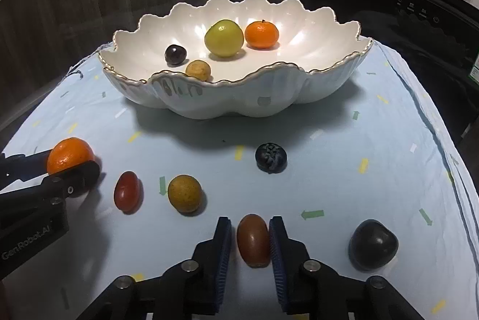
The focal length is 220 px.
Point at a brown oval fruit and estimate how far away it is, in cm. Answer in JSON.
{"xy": [253, 240], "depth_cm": 11.0}
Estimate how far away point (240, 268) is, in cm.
11.4
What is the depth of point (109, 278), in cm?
10.4
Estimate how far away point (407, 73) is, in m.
0.248
